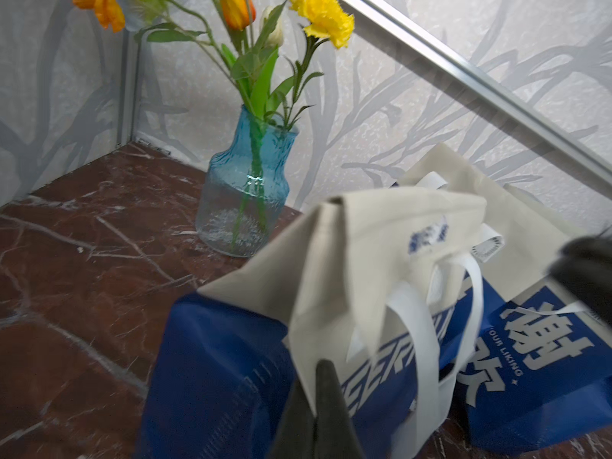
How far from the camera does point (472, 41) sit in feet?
1.573

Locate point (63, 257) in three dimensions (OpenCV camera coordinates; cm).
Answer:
(-26.8, 2.9, 29.7)

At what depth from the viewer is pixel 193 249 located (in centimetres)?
38.5

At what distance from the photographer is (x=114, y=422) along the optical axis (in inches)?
8.38

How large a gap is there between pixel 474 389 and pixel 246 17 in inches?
19.55

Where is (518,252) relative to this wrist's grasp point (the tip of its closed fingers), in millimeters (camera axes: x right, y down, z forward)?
(206, -29, 150)

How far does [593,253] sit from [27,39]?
1.753 ft

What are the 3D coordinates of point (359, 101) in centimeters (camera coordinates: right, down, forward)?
(11.4, -25.1, 53.6)

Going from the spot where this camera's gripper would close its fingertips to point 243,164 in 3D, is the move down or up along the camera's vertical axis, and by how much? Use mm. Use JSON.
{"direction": "up", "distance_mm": 134}

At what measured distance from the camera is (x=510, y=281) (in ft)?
0.792

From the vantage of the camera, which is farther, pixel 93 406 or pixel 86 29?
pixel 86 29

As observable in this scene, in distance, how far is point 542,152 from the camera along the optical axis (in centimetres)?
58.3

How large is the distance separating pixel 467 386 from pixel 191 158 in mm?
635

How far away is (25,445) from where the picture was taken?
18.7cm

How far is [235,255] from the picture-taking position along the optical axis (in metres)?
0.407

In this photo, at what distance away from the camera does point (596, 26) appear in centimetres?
46.3

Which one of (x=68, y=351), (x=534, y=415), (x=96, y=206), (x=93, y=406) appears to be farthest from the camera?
(x=96, y=206)

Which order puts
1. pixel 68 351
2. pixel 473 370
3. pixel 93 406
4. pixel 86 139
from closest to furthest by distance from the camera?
pixel 93 406, pixel 68 351, pixel 473 370, pixel 86 139

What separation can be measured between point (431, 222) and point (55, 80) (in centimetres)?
52.5

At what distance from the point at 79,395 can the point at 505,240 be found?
1.337 ft

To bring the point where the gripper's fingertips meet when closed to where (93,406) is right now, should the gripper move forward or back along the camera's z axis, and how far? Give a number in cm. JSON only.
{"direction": "forward", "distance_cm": 12.0}

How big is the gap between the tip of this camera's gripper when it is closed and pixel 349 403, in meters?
0.019

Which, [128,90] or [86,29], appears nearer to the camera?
[86,29]

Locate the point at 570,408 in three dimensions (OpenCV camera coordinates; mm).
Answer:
(299, 190, 277)

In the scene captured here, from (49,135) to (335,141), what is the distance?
0.486 m

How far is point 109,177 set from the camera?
42.3cm

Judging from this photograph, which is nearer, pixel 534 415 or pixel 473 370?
pixel 534 415
